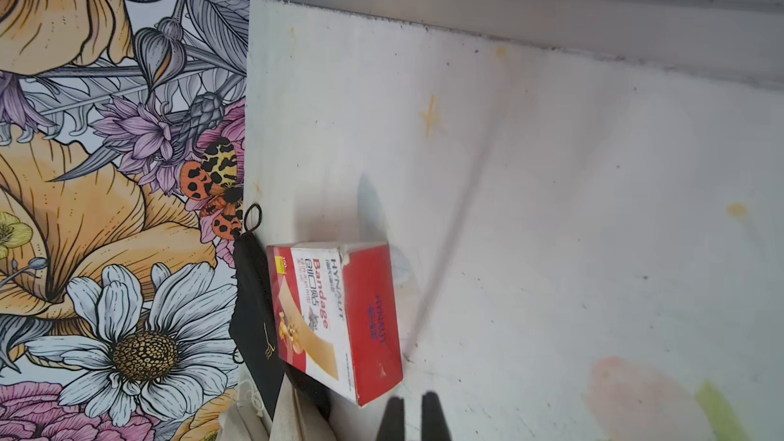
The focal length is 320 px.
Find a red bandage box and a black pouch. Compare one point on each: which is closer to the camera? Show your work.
Red bandage box: pixel (332, 287), depth ≈ 23.2 cm
Black pouch: pixel (252, 329), depth ≈ 49.4 cm
Depths: 23.2 < 49.4
Closer: red bandage box
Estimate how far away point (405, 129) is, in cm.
22.8
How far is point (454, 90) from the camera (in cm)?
19.7
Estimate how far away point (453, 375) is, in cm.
22.0
